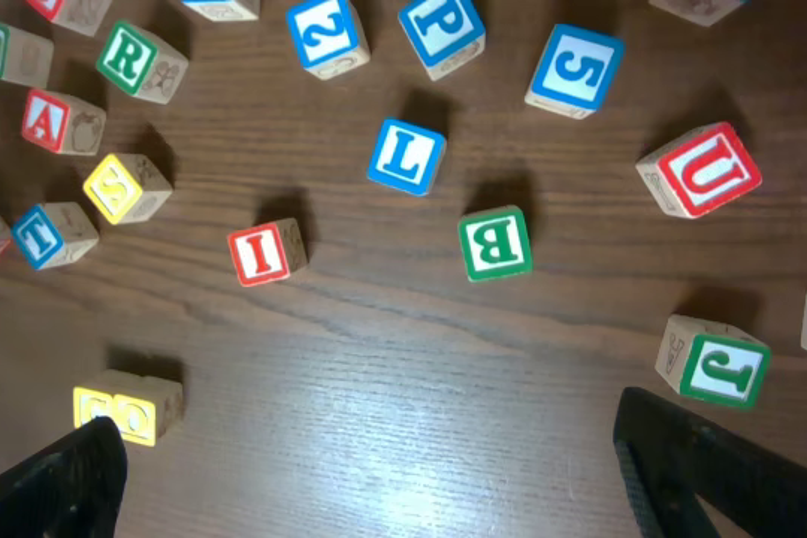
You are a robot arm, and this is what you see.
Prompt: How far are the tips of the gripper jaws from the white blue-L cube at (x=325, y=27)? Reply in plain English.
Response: Distance from the fingertips to the white blue-L cube at (x=325, y=27): 200 mm.

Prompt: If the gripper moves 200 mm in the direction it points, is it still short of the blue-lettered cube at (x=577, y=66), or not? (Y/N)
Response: N

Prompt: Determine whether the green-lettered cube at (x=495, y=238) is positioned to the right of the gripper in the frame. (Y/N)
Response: Y

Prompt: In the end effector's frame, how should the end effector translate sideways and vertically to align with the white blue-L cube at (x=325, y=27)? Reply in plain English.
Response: The sideways and vertical offset from the gripper's axis to the white blue-L cube at (x=325, y=27) is 14 mm to the left and 79 mm up.

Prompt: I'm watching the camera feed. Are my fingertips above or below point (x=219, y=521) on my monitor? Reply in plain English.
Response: The fingertips appear above point (x=219, y=521) in the photo.

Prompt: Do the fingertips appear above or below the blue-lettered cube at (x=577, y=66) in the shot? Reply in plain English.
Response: In the shot, the fingertips are below the blue-lettered cube at (x=577, y=66).

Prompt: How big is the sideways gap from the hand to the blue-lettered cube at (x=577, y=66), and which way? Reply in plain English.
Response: With respect to the gripper tips, the lateral displacement of the blue-lettered cube at (x=577, y=66) is 95 mm to the right.

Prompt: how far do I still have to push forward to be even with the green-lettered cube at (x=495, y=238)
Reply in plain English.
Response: The fingertips would draw even with the green-lettered cube at (x=495, y=238) after a forward move of 139 mm.

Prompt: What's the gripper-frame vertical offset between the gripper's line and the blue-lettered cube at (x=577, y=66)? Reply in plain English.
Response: Seen from the wrist camera, the blue-lettered cube at (x=577, y=66) sits off the gripper axis vertically, at 64 mm up.

